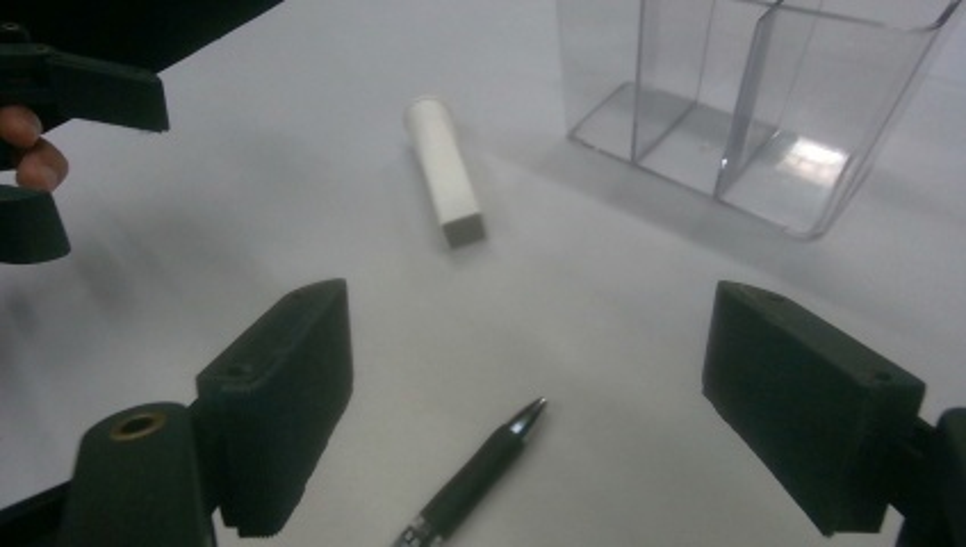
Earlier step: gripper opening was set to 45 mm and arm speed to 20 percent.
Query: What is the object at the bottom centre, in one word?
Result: Pen
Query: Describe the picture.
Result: A gripper is open over a white surface with a dark pen, a white stick-like object and a clear divided container, while another gripper and some fingertips show at the left.
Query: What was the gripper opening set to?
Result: The gripper opening was set to 45 mm.
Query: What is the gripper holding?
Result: The gripper at the bottom is open and isn't holding anything.
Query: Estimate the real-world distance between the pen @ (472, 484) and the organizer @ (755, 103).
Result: Approximately 0.160 meters
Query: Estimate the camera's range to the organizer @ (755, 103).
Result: Approximately 0.171 meters
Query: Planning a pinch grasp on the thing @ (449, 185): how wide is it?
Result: Approximately 0.019 meters
